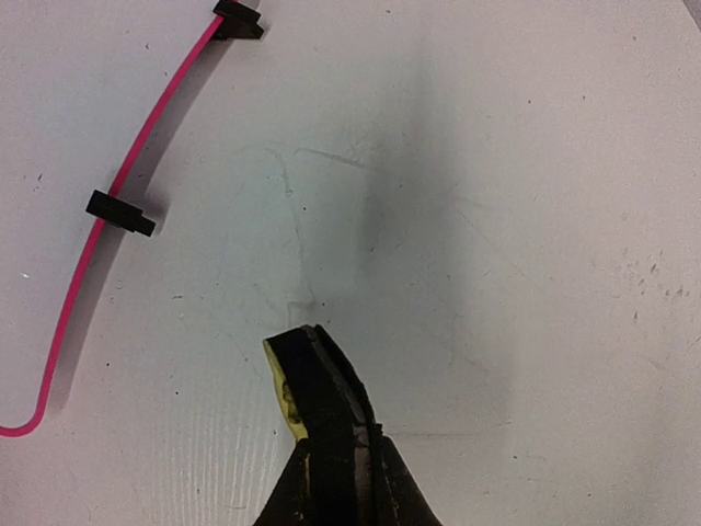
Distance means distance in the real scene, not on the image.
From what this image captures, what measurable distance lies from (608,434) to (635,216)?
12.7 centimetres

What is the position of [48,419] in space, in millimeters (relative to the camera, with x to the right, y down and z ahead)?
(-196, 104, 184)

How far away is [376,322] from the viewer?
7.13 inches

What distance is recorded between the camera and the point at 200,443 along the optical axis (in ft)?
0.571

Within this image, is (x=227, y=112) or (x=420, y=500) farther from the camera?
(x=227, y=112)

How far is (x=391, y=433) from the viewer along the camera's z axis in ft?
0.549

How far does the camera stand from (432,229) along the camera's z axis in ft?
0.621

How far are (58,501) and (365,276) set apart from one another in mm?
257

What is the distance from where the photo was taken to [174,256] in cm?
20.0

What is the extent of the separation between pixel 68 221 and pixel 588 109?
32.5 centimetres

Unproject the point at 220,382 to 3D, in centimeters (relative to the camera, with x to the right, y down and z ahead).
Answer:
(-6.3, 6.1, 18.1)

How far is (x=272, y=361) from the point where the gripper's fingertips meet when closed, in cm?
3.4

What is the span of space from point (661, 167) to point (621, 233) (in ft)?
0.228

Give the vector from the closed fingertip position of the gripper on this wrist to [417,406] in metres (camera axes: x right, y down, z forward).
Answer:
(0.034, 0.017, 0.075)

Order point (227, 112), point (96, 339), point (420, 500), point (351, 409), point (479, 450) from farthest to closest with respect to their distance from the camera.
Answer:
point (227, 112) > point (96, 339) > point (479, 450) > point (351, 409) > point (420, 500)

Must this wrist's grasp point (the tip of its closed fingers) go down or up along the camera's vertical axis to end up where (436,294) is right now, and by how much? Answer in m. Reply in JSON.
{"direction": "up", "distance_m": 0.036}

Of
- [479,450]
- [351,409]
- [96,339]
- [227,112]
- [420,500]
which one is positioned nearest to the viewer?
[420,500]

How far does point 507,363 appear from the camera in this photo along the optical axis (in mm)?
169

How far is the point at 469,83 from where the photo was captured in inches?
8.25

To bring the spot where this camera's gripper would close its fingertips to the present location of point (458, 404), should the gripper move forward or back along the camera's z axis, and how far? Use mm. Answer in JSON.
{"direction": "forward", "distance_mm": 73}

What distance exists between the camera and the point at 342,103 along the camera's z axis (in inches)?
8.41

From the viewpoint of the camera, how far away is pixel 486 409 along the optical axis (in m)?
0.165

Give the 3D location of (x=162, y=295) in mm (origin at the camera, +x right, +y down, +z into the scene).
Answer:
(-101, 18, 196)

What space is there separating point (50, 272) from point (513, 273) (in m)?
0.249

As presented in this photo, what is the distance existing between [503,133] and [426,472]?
0.189 meters

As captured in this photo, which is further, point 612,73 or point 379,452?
point 612,73

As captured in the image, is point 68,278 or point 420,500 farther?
point 68,278
